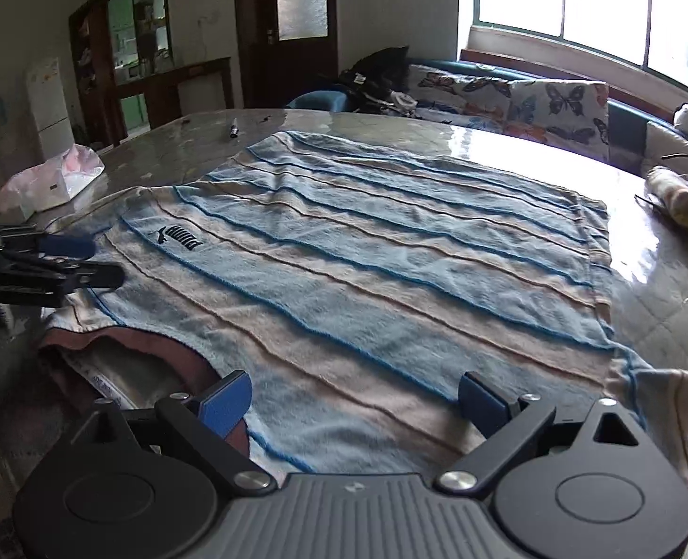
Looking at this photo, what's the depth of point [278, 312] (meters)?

It's about 0.193 meters away.

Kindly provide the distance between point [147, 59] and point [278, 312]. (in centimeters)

About 309.5 centimeters.

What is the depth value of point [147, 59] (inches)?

The camera is 83.4 inches from point [147, 59].

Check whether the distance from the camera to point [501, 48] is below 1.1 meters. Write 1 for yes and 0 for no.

0

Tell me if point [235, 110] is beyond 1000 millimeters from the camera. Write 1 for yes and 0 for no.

0

